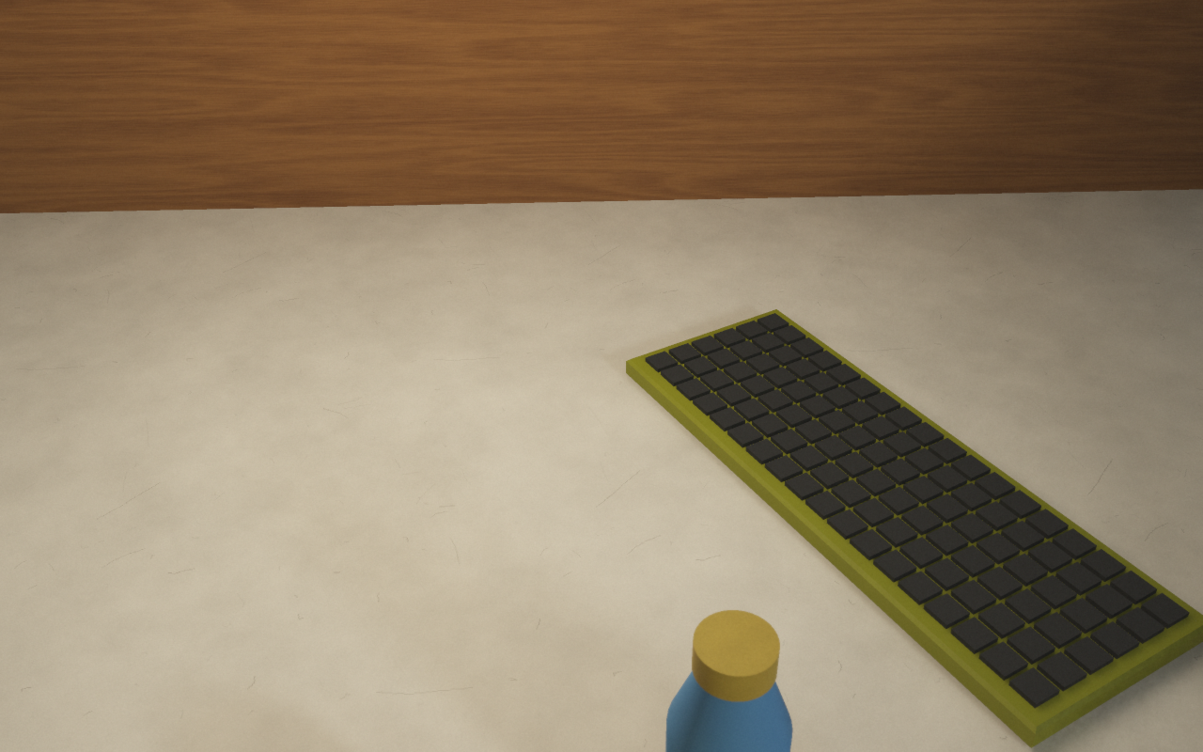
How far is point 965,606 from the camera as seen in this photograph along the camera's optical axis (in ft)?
1.879

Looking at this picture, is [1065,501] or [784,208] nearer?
[1065,501]

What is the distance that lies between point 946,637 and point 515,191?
1.898ft

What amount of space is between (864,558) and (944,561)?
4.2cm

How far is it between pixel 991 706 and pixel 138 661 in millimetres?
423

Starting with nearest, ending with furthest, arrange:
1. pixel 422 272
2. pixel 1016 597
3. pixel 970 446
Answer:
pixel 1016 597 → pixel 970 446 → pixel 422 272

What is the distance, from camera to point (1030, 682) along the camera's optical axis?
1.737 feet

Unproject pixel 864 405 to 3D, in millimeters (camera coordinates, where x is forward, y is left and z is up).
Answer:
(712, -168, -19)

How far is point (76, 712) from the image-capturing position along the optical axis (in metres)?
0.541

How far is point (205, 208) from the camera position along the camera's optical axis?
0.990 metres

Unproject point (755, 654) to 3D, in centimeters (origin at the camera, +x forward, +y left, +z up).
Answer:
(38.1, -5.2, -9.5)

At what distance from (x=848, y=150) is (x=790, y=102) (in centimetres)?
7.0

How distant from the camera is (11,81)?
92.0 cm

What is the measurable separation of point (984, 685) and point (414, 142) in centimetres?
64.9

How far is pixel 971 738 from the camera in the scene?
1.720ft

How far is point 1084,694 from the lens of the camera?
1.731 ft

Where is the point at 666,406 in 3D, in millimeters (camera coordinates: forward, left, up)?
(733, -43, -20)

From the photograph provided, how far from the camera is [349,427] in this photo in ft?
2.385

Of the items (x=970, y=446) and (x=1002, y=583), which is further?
(x=970, y=446)

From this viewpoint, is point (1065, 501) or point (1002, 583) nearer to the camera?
point (1002, 583)

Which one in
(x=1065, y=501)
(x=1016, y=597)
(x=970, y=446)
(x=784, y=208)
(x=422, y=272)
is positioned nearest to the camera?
(x=1016, y=597)

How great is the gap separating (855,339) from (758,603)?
27.6 centimetres

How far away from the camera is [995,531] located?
62.0cm
